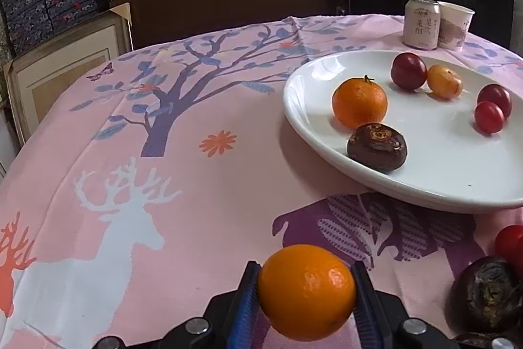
Tell me how wide the orange tangerine is. A rough figure will do.
Maybe 0.03 metres.
